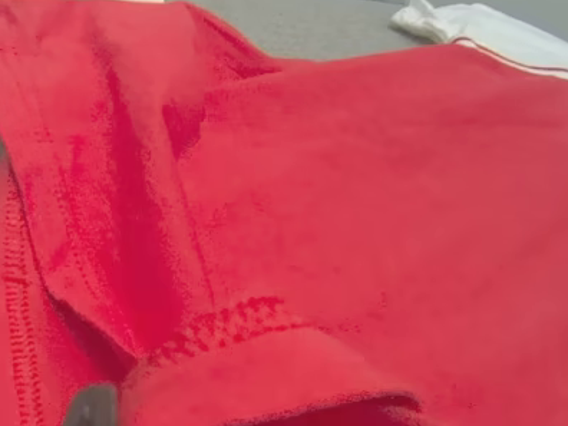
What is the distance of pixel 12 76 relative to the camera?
247 millimetres

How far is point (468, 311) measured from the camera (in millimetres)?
250

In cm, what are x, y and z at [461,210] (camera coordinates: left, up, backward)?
(-6.5, -0.1, -28.8)

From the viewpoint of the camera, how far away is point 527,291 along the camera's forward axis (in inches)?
10.50

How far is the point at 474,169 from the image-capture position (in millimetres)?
308

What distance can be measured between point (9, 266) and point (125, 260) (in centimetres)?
3.4

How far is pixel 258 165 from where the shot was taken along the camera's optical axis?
0.884ft

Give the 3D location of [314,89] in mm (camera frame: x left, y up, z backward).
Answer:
(-11, 48, -305)

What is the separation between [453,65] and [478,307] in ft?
0.459

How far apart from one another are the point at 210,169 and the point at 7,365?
0.111 metres

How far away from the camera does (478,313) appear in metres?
0.251

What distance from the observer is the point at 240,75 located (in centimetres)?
30.5

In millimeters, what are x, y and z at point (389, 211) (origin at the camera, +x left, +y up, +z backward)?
(-37, -1, -275)

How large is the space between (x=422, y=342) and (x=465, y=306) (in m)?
0.026

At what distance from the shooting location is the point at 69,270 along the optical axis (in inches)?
7.71

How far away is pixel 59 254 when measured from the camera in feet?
0.649
